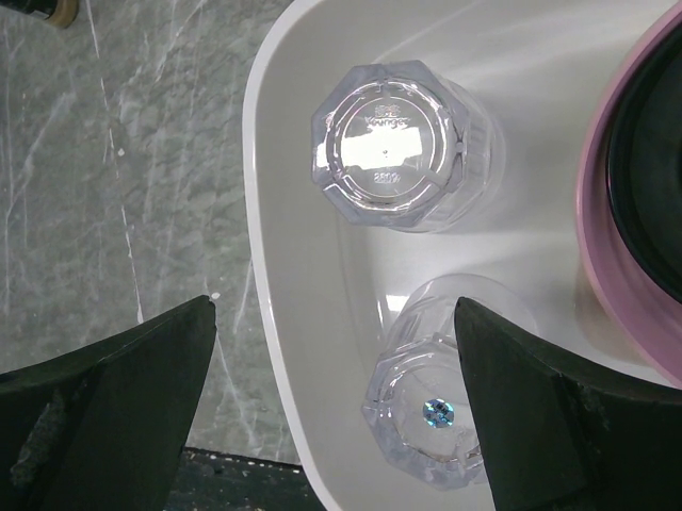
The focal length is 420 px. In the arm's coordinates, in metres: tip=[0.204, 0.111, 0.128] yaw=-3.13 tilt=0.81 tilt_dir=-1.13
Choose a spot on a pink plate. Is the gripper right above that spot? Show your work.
Pink plate: pixel (640, 308)
Spot straight below the gripper: (420, 257)
Error right in the image ≈ 0.110 m
Error up in the image ≈ -0.013 m
Image right, in the arm's axes = (cos(yaw), sin(yaw)) = (cos(-3.13), sin(-3.13)) = (-1.000, -0.012)
Image up, in the arm's axes = (-sin(yaw), cos(yaw)) = (0.012, -1.000)
Move = error right × image right + error up × image up = 0.110 × (-1.000, -0.012) + (-0.013) × (0.012, -1.000) = (-0.110, 0.012) m
New position = tip + move = (0.204, 0.111) + (-0.110, 0.012) = (0.094, 0.123) m
Length of the move = √((-0.110)² + 0.012²) = 0.111 m
Lined up (within 0.02 m)? 0.111 ≥ 0.02, so no
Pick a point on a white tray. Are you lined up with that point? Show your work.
White tray: pixel (538, 59)
Spot straight below the gripper: (420, 257)
Error right in the image ≈ 0.060 m
Error up in the image ≈ 0.106 m
Image right, in the arm's axes = (cos(yaw), sin(yaw)) = (cos(-3.13), sin(-3.13)) = (-1.000, -0.012)
Image up, in the arm's axes = (-sin(yaw), cos(yaw)) = (0.012, -1.000)
Move = error right × image right + error up × image up = 0.060 × (-1.000, -0.012) + 0.106 × (0.012, -1.000) = (-0.059, -0.107) m
New position = tip + move = (0.204, 0.111) + (-0.059, -0.107) = (0.145, 0.004) m
Length of the move = √((-0.059)² + (-0.107)²) = 0.122 m
Lined up (within 0.02 m)? 0.122 ≥ 0.02, so no
